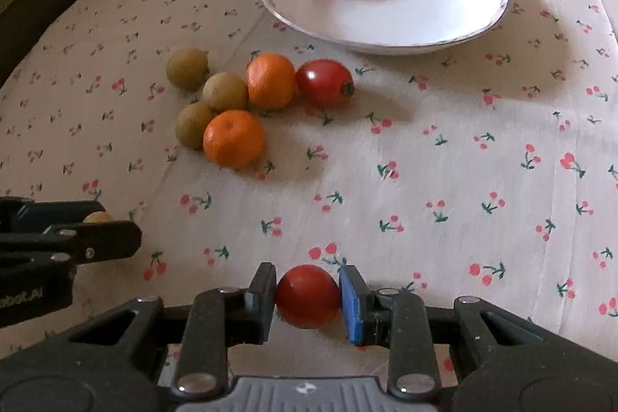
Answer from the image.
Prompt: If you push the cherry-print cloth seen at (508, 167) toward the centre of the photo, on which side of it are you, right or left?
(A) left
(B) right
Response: B

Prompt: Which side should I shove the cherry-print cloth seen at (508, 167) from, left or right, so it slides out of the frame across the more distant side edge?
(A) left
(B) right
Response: B

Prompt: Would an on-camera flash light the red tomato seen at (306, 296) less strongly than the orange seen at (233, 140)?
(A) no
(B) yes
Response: A

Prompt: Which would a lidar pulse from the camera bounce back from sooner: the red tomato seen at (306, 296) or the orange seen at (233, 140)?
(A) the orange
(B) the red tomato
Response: B

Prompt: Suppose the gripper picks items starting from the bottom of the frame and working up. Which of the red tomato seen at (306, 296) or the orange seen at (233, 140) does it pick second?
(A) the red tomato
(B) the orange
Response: B

